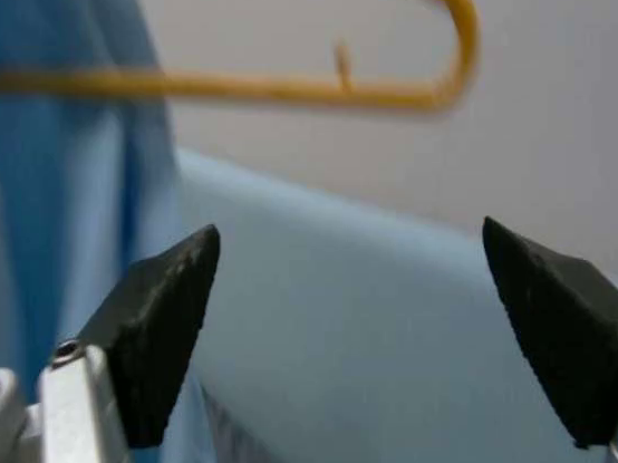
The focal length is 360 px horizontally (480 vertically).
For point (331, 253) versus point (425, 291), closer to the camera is point (425, 291).
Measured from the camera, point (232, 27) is 32.2 inches away.
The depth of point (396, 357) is 21.6 inches.
